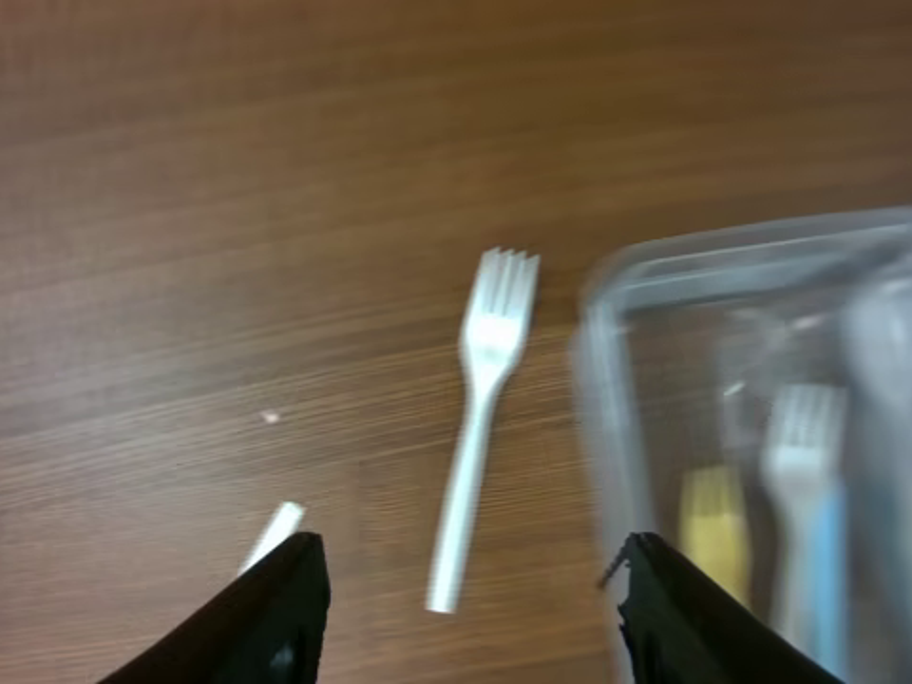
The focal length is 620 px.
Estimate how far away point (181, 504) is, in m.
0.28
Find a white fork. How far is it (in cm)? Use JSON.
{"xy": [504, 287], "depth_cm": 29.8}
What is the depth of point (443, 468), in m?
0.29
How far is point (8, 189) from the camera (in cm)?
29.5
